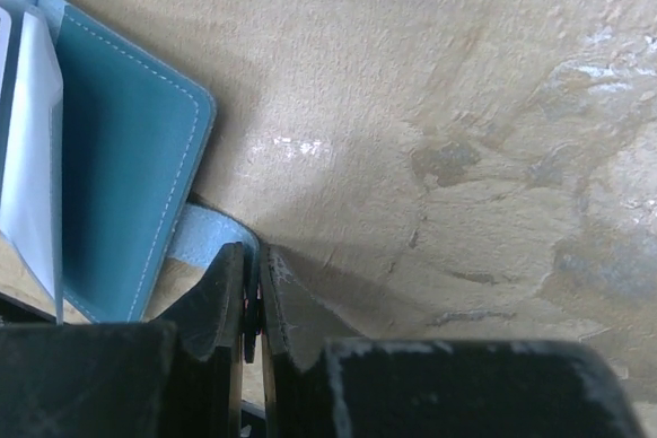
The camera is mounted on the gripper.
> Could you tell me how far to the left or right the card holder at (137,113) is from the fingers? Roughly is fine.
Taken left-right from the claw, the card holder at (137,113) is located 4 centimetres to the left.
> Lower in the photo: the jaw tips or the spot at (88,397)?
The spot at (88,397) is lower in the photo.
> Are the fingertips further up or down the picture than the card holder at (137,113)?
The fingertips are further down in the picture.
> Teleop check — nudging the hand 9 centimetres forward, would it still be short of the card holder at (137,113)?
no
